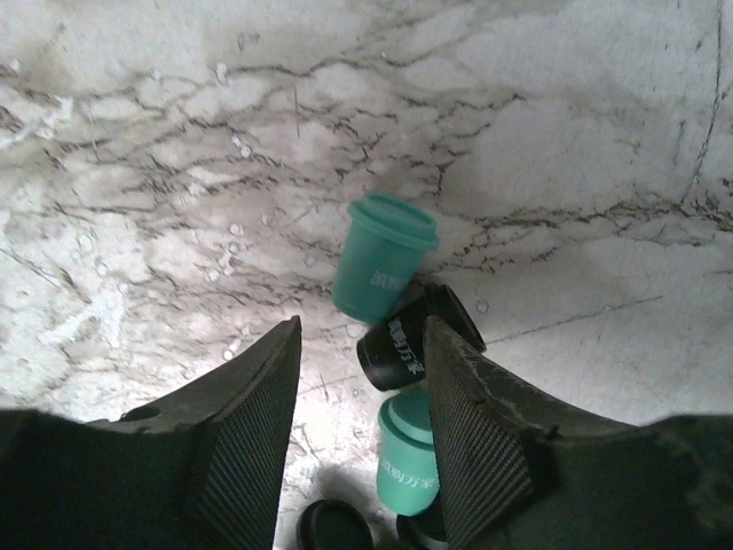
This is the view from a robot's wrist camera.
aligned with the teal capsule at pixel (384, 273) within 23 millimeters?

yep

Are the gripper and the black capsule at pixel (401, 350) aligned to within 48 millimeters?

yep

how much further does the gripper need to advance to be level with the black capsule at pixel (401, 350)

About 6 millimeters along the axis.

How deep is the teal capsule at pixel (384, 273) relative to the fingertips, in the gripper's pointing direction?

Approximately 25 millimeters.

